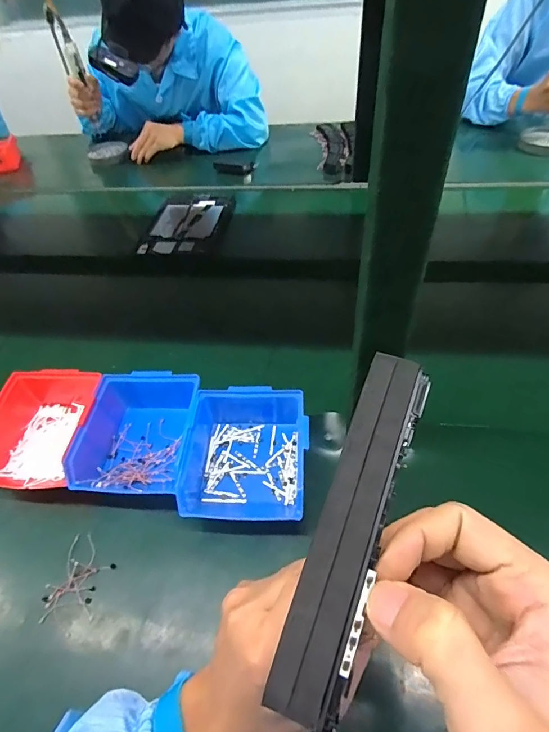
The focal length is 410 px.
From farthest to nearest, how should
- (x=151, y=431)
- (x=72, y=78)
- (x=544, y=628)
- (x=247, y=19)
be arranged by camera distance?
(x=247, y=19) → (x=72, y=78) → (x=151, y=431) → (x=544, y=628)

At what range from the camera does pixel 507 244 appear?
1286mm

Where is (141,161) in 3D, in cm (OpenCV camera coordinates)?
(-35.4, -54.6, 109.8)

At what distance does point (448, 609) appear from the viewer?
0.443 ft

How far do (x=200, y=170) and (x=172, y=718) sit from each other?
3.873ft

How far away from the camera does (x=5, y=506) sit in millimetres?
463

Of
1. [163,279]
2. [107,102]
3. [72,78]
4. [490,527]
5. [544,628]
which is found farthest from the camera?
[107,102]

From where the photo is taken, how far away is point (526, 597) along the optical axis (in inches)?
6.06

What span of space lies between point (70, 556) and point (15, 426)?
0.607 feet

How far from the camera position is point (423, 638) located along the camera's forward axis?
0.130 metres

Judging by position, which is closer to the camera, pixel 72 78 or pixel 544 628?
pixel 544 628

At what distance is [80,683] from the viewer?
0.349m

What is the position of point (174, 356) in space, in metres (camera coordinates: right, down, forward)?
(-0.155, -0.015, 0.641)

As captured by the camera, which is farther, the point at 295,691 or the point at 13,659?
the point at 13,659

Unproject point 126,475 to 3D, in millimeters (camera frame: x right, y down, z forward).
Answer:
(-165, 122, 459)

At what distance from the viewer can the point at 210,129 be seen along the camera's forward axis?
106.1 cm

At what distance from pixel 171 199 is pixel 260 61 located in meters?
1.126

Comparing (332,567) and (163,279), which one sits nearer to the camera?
(332,567)

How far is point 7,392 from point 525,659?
1.774 feet

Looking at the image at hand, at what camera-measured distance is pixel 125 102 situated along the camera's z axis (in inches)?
46.77

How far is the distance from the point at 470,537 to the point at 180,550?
12.64 inches

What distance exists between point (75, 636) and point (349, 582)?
1.104ft

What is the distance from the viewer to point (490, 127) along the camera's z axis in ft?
3.603
